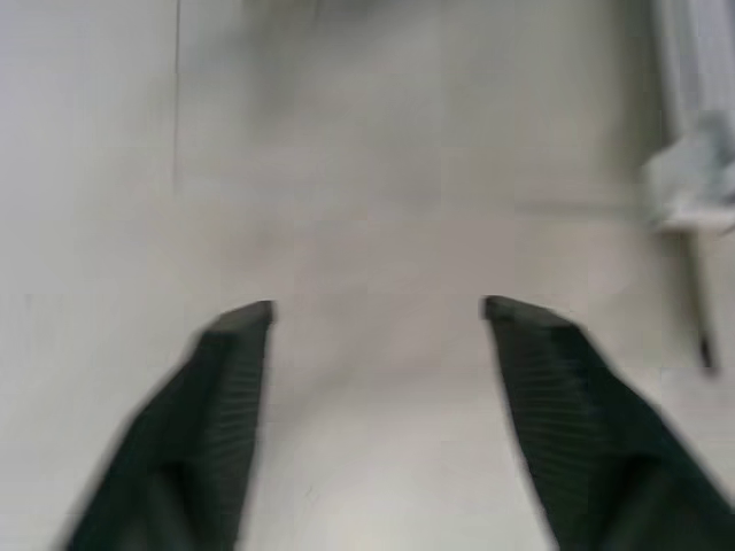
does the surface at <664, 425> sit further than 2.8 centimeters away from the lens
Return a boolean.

true

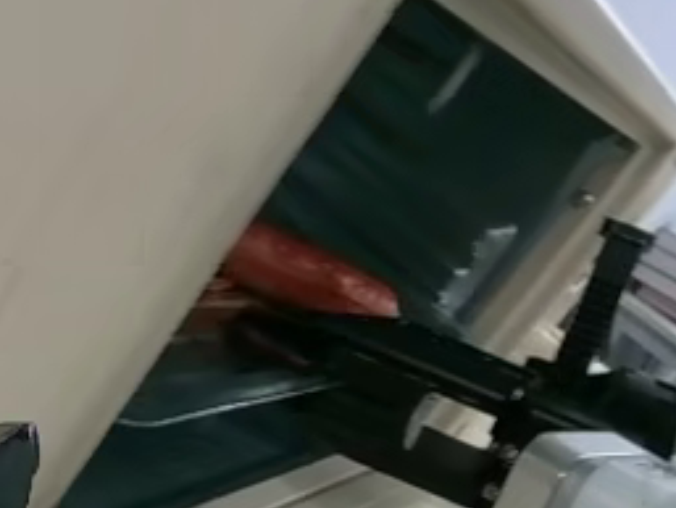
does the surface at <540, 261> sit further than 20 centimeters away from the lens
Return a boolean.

true

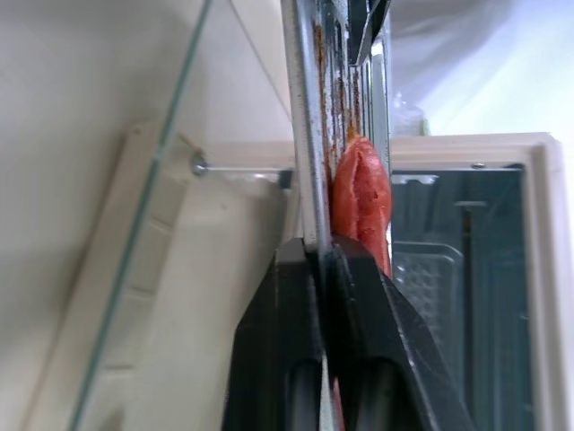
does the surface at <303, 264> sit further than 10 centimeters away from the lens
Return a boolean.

false

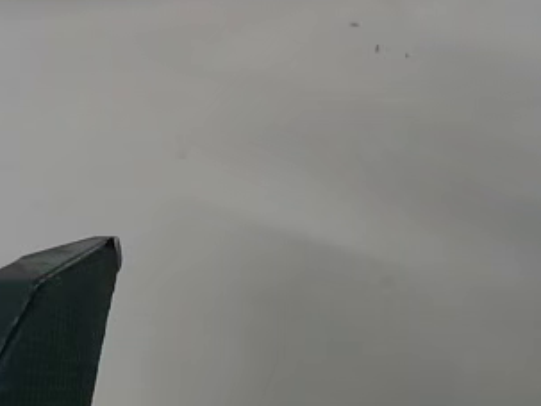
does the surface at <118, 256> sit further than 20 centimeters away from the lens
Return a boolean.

false

